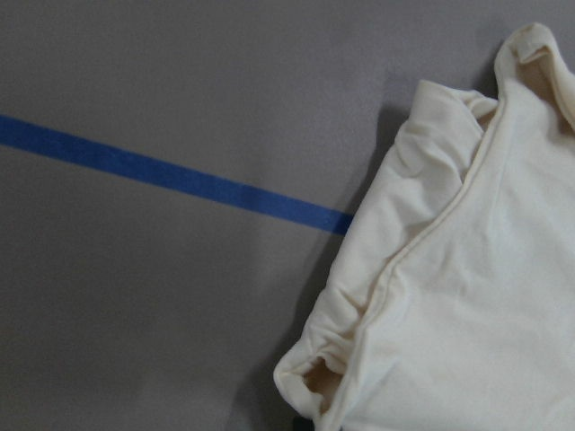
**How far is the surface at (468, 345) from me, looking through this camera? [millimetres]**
Roughly 187 millimetres from the viewpoint.

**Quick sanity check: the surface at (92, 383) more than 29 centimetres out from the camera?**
no

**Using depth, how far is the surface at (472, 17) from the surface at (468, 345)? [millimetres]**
About 170 millimetres.

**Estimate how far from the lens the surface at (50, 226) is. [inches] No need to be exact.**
About 6 inches.

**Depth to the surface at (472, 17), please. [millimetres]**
Around 224 millimetres.

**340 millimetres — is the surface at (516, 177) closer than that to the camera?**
yes

